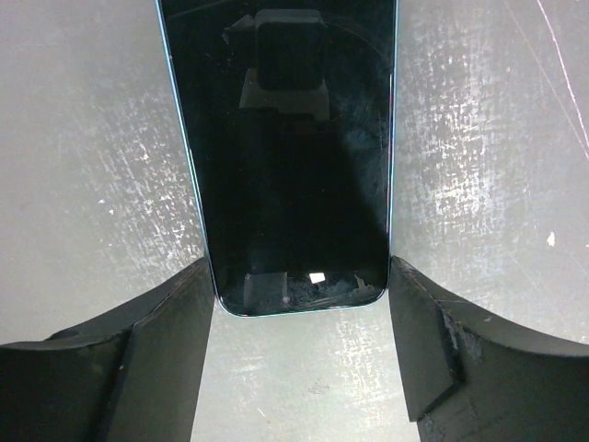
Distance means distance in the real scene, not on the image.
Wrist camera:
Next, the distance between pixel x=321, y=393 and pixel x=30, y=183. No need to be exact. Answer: 161 millimetres
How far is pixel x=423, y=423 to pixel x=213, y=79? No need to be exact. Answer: 122 millimetres
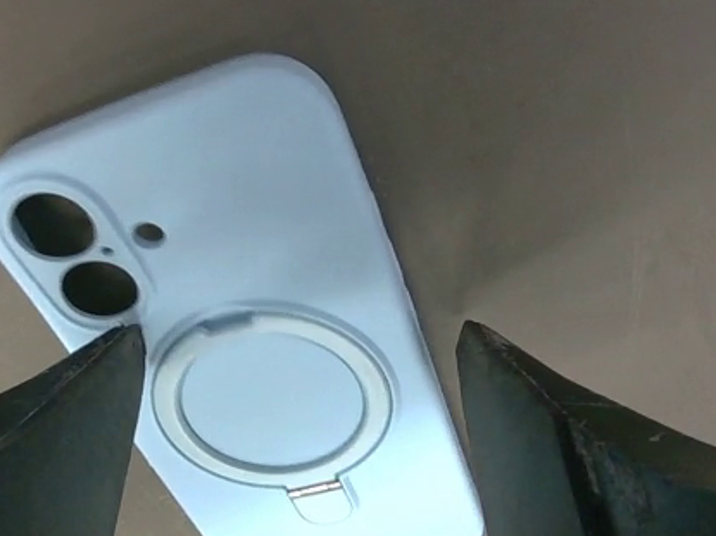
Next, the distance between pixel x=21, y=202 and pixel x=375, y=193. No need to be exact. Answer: 71 millimetres
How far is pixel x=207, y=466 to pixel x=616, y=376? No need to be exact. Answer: 104 millimetres
